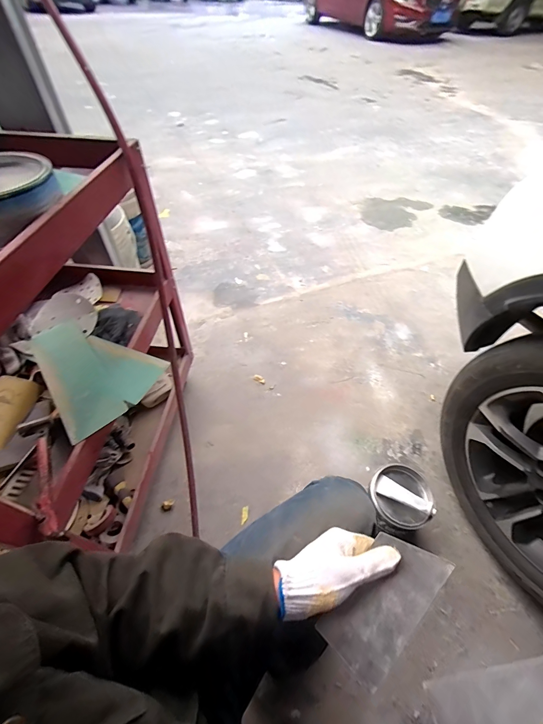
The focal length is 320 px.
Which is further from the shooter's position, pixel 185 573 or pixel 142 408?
pixel 142 408

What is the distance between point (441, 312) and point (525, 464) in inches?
33.59

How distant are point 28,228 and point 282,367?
3.036 feet

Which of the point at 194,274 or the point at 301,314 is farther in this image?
the point at 194,274

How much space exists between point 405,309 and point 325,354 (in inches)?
18.09

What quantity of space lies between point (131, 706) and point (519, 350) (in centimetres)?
77.7

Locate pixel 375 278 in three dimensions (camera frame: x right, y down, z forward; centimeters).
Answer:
(50.3, -40.5, 155.3)

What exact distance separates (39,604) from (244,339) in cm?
109.6

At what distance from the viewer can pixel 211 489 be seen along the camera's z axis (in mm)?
921

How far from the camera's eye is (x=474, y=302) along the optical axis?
0.75m

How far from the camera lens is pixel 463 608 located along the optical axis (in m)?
0.76

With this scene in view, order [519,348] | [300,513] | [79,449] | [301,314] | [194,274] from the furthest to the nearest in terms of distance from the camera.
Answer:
[194,274] > [301,314] > [519,348] > [79,449] > [300,513]

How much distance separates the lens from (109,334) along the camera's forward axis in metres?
0.73

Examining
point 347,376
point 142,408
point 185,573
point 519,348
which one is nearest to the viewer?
point 185,573

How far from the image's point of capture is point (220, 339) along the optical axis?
1.30 metres

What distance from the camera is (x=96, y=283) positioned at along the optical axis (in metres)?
0.82

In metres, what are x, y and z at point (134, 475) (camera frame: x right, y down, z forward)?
(-0.363, 0.299, 0.847)

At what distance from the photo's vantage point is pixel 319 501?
0.47 m

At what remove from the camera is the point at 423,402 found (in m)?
1.12

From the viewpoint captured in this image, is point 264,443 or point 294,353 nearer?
point 264,443

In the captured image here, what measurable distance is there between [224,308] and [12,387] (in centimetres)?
92.5

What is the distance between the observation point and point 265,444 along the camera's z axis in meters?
1.03

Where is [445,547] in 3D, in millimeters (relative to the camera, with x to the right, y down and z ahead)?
(454, 484, 836)
